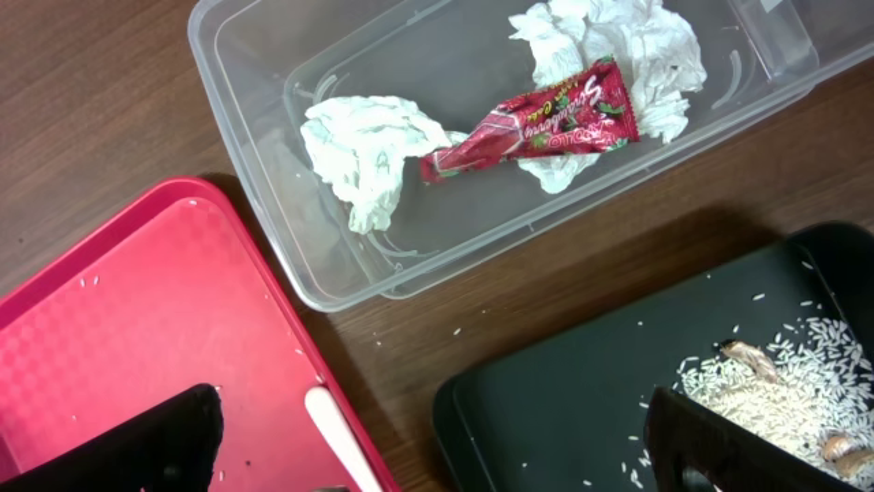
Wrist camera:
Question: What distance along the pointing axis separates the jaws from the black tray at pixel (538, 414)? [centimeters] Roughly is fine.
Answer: 15 centimeters

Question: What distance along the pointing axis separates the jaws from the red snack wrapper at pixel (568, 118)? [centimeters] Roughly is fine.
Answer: 21 centimeters

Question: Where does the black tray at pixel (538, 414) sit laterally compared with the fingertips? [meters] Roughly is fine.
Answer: Right by 0.07 meters

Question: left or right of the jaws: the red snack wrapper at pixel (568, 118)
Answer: Right

